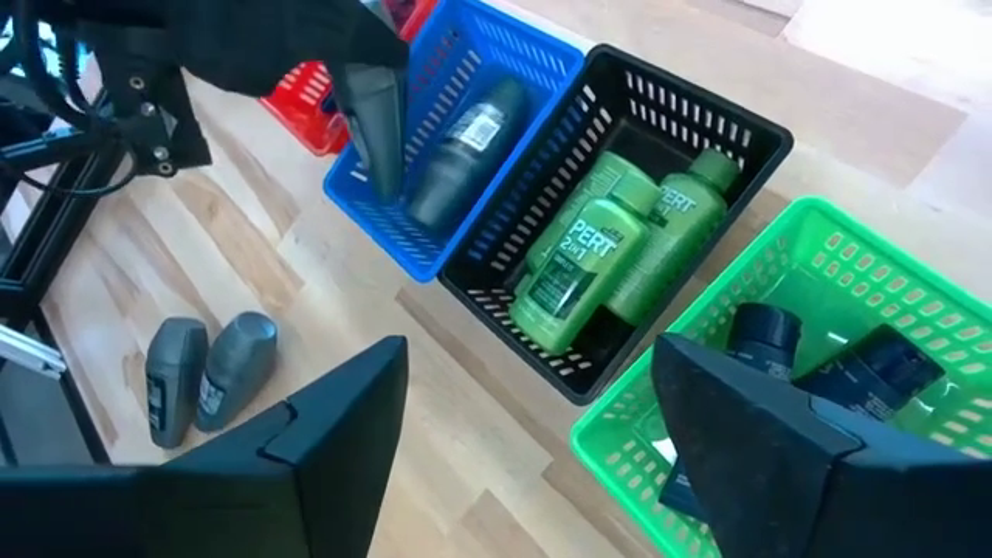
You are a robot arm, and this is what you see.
Q: Estimate how far the black basket @ (699,115) sits to the left or right of the gripper tips. In m, please. Answer in JSON. Positive means right.
A: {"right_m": 0.091}
Q: Which direction and how far sideways to align the fingertips with the green basket @ (845,272)? In m, please. Answer in JSON. Count right as positive.
A: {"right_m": 0.148}
Q: Up or down from the gripper's aim in the wrist cam: how far to the black basket @ (699,115)? In m, please. Answer in JSON. Count down as positive.
A: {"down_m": -0.044}
Q: how far ahead of the gripper tips is the green basket @ (845,272) along its axis
In m, please. Answer in JSON.
A: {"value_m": 0.117}
